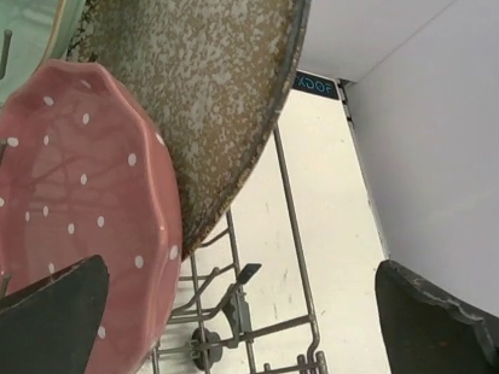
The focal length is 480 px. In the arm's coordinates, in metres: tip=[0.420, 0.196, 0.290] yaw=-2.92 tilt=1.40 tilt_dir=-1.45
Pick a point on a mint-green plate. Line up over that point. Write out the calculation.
Mint-green plate: at (44, 12)
Where the gripper would land: (149, 330)
Gap right in the image ≈ -0.082 m
Gap up in the image ≈ 0.205 m
Image right, in the arm's axes = (cos(yaw), sin(yaw)) = (cos(-2.92), sin(-2.92)) = (-0.976, -0.220)
Image up, in the arm's axes = (-sin(yaw), cos(yaw)) = (0.220, -0.976)
Move = gap right · image right + gap up · image up = -0.082 · (-0.976, -0.220) + 0.205 · (0.220, -0.976) = (0.125, -0.182) m
Target = tip + move = (0.420, 0.196) + (0.125, -0.182) = (0.545, 0.014) m
Length of the move = √(0.125² + (-0.182)²) = 0.221 m
Lined up before moving (within 0.02 m)? 0.221 ≥ 0.02, so no
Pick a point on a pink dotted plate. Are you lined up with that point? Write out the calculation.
Pink dotted plate: at (83, 187)
Where the gripper would land: (149, 330)
Gap right in the image ≈ -0.036 m
Gap up in the image ≈ 0.083 m
Image right, in the arm's axes = (cos(yaw), sin(yaw)) = (cos(-2.92), sin(-2.92)) = (-0.976, -0.220)
Image up, in the arm's axes = (-sin(yaw), cos(yaw)) = (0.220, -0.976)
Move = gap right · image right + gap up · image up = -0.036 · (-0.976, -0.220) + 0.083 · (0.220, -0.976) = (0.053, -0.073) m
Target = tip + move = (0.420, 0.196) + (0.053, -0.073) = (0.473, 0.123) m
Length of the move = √(0.053² + (-0.073)²) = 0.090 m
Lined up (within 0.02 m)? 0.090 ≥ 0.02, so no
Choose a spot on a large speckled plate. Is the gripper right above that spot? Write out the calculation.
Large speckled plate: at (196, 12)
Where the gripper would land: (149, 330)
Gap right in the image ≈ -0.005 m (as if seen from straight overhead; perspective puts the point's pixel right of the landing spot)
Gap up in the image ≈ 0.174 m
Image right, in the arm's axes = (cos(yaw), sin(yaw)) = (cos(-2.92), sin(-2.92)) = (-0.976, -0.220)
Image up, in the arm's axes = (-sin(yaw), cos(yaw)) = (0.220, -0.976)
Move = gap right · image right + gap up · image up = -0.005 · (-0.976, -0.220) + 0.174 · (0.220, -0.976) = (0.043, -0.169) m
Target = tip + move = (0.420, 0.196) + (0.043, -0.169) = (0.463, 0.027) m
Length of the move = √(0.043² + (-0.169)²) = 0.174 m
Lined up (within 0.02 m)? 0.174 ≥ 0.02, so no
